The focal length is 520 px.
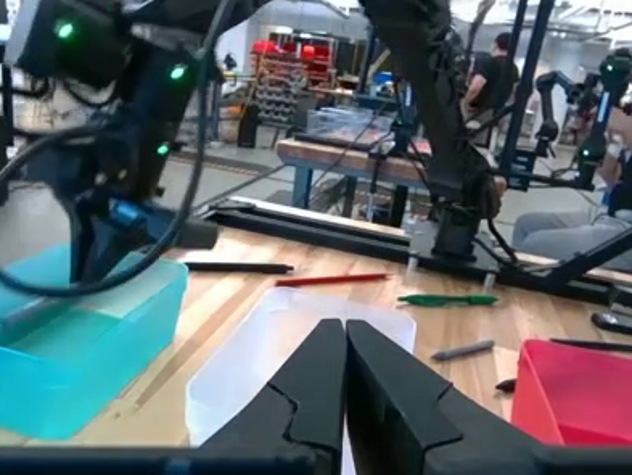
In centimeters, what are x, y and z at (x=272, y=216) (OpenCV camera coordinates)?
(-7.3, -3.5, 87.6)

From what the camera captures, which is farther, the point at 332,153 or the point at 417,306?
the point at 332,153

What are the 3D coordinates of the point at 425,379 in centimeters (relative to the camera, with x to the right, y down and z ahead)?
(1.6, 2.1, 7.6)

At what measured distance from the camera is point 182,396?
1.313 feet

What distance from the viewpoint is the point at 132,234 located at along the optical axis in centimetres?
40.9

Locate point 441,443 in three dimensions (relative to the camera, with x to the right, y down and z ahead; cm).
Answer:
(1.4, 2.3, 5.8)

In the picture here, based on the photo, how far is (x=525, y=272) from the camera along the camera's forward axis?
74.7 cm

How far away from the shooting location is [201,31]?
1.302 feet

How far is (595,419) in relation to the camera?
16.97 inches

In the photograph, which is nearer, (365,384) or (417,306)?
(365,384)

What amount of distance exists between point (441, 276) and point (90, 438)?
0.532 m

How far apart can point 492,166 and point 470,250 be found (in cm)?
12.3

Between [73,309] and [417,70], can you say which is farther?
[417,70]

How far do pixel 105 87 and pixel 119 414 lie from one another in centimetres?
24.1

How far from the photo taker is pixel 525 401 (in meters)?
0.393

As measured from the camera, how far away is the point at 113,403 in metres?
0.378

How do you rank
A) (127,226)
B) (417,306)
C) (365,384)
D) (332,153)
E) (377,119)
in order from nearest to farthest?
1. (365,384)
2. (127,226)
3. (417,306)
4. (332,153)
5. (377,119)

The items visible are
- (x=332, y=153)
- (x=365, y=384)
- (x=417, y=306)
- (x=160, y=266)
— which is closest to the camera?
(x=365, y=384)

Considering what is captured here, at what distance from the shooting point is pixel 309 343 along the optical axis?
0.091 meters

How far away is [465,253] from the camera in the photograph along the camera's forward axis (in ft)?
2.511

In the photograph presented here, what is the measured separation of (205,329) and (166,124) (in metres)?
0.208

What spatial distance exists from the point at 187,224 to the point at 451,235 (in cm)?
45.9

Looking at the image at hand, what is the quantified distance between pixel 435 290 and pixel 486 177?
176 millimetres
